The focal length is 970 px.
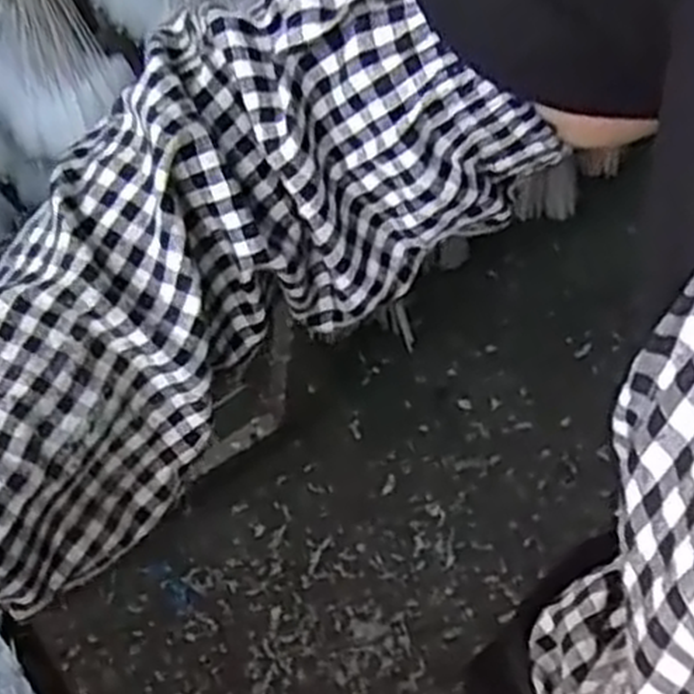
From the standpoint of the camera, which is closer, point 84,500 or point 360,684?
point 84,500

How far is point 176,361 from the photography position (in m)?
0.324

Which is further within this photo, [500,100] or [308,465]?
[308,465]

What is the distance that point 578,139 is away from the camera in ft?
1.119

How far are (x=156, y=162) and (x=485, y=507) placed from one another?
0.979 meters

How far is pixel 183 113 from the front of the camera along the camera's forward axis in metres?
0.327

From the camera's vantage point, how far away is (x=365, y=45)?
32.0 cm

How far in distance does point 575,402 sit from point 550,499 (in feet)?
0.527

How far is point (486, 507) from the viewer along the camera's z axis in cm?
123.3

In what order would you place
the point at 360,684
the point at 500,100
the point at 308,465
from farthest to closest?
the point at 308,465, the point at 360,684, the point at 500,100

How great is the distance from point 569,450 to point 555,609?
33.94 inches

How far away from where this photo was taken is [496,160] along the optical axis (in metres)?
0.345

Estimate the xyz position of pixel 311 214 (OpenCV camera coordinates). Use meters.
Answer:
(-0.013, -0.043, 0.343)

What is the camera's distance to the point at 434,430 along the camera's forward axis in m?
1.307

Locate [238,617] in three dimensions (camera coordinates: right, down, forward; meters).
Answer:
(-0.127, 0.317, 1.099)

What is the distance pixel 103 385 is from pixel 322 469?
94.6 centimetres

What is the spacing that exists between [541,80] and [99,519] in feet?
0.653

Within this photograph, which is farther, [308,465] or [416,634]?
[308,465]

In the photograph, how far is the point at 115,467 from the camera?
33.1 centimetres

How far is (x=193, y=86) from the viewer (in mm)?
342

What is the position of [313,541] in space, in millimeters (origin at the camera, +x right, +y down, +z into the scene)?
(-41, 241, 1178)

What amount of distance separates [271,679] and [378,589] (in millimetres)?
176

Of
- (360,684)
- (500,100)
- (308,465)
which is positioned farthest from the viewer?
(308,465)
